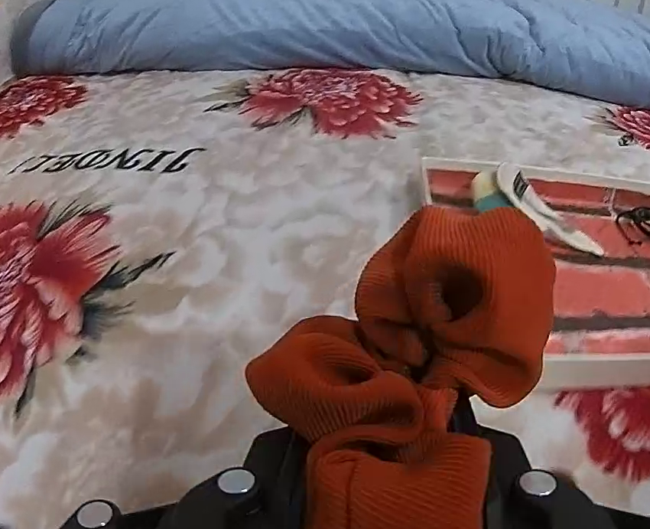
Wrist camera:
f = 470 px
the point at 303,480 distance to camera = 84 millimeters
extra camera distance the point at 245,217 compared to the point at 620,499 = 207 millimeters
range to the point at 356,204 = 424 millimeters
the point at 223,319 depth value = 319 millimeters
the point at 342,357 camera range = 96 millimeters
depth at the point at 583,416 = 252 millimeters
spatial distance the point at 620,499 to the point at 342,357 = 227 millimeters
